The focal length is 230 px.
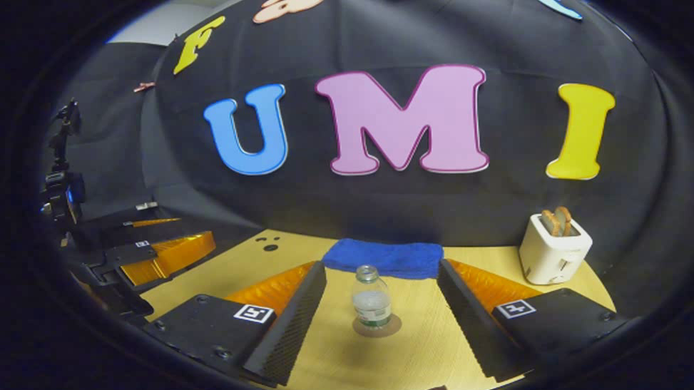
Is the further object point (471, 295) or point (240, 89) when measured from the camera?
point (240, 89)

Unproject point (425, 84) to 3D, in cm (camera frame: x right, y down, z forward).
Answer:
(19.8, -33.2, 53.0)

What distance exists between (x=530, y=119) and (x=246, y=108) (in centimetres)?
88.8

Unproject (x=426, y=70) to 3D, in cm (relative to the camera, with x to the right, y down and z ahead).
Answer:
(19.9, -37.1, 51.0)

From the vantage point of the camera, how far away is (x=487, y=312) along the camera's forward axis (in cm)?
7.5

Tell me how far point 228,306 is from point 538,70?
0.78 metres

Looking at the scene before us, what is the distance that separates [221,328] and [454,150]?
66.0 centimetres

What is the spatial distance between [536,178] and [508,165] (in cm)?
11.0

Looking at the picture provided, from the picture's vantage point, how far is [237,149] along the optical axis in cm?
78.0

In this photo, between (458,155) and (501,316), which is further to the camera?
(458,155)

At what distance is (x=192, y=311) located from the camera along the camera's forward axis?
71 millimetres

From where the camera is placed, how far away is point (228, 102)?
70.2 centimetres

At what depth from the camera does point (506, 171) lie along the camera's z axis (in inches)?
22.22

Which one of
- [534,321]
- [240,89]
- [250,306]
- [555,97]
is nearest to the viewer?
[534,321]

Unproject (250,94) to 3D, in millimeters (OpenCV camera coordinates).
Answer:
(-335, -386, 686)

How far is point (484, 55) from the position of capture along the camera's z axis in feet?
1.43

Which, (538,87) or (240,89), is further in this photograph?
(240,89)

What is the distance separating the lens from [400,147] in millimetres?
642

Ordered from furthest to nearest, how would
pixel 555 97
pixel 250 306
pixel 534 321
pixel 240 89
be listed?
pixel 240 89, pixel 555 97, pixel 250 306, pixel 534 321

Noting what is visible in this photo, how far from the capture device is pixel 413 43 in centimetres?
48.3

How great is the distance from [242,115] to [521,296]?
86.5 cm

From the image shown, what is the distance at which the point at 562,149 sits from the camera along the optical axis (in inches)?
18.16

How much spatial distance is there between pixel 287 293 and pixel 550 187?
2.570 feet
